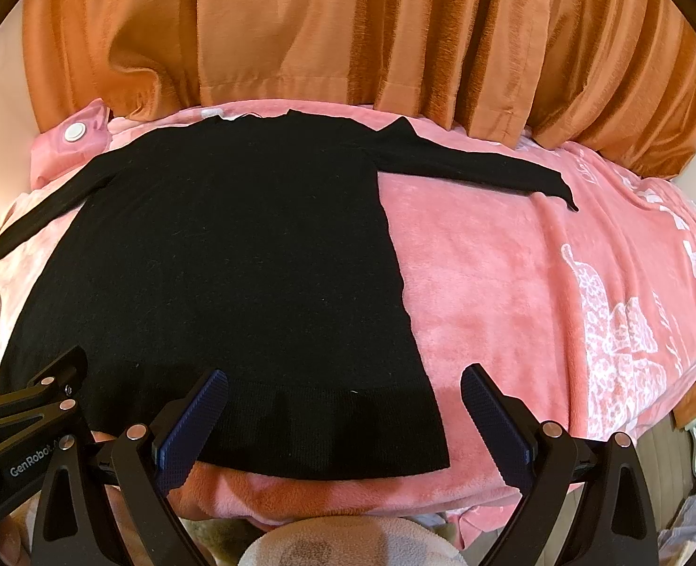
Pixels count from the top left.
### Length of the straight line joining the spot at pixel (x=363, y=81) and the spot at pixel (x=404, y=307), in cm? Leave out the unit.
48.9

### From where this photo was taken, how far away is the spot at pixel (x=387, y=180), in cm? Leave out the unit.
39.0

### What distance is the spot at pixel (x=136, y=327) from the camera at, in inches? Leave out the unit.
8.7

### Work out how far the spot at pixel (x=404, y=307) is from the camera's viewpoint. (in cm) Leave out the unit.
25.7

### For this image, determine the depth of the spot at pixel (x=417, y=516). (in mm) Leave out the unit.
160

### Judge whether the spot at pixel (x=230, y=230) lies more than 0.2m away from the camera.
yes

